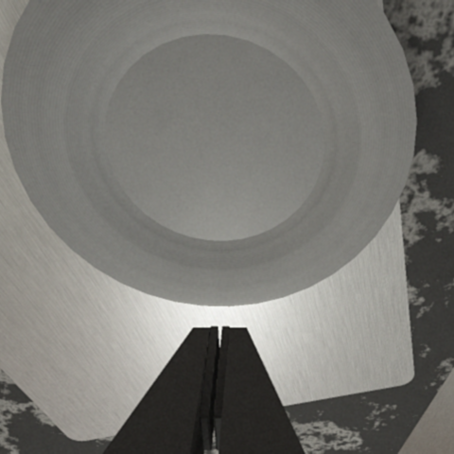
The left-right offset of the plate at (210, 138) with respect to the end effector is 0.5 inches left.
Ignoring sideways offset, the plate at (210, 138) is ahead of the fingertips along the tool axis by 5.0 inches.
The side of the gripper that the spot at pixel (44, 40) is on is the left.
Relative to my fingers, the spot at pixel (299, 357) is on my right.
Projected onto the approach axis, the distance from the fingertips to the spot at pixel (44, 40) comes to 4.5 inches.
